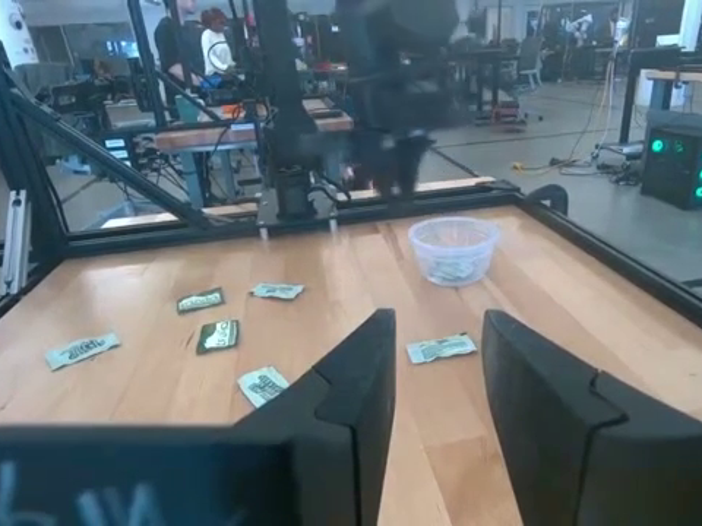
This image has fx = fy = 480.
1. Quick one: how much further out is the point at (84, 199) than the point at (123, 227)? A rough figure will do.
99 inches.
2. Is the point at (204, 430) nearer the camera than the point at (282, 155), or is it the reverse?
The point at (204, 430).
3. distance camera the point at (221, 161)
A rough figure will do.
83 inches.
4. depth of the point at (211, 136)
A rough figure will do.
80 inches.
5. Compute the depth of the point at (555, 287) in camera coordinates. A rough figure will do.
20 inches.
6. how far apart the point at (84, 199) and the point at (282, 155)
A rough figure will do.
122 inches.
